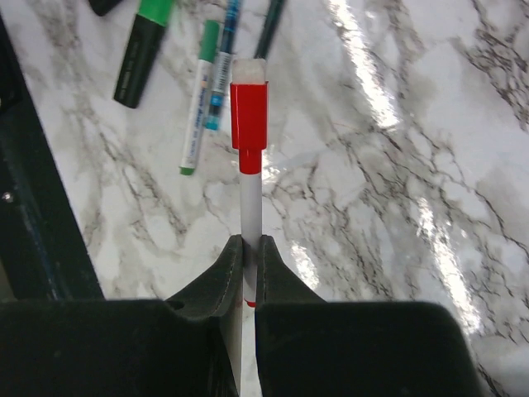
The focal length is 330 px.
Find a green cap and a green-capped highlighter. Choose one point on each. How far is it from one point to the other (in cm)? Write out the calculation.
Green cap: at (209, 40), depth ≈ 25.0 cm
Green-capped highlighter: at (145, 45), depth ≈ 26.3 cm
Difference in the image plane ≈ 5.4 cm
Depth difference = 26.3 - 25.0 = 1.3 cm
Distance = √(difference in the image plane² + depth difference²) = √(5.4² + 1.3²) = 5.6 cm
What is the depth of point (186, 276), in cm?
29.0
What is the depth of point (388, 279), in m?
0.236
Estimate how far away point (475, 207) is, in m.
0.214
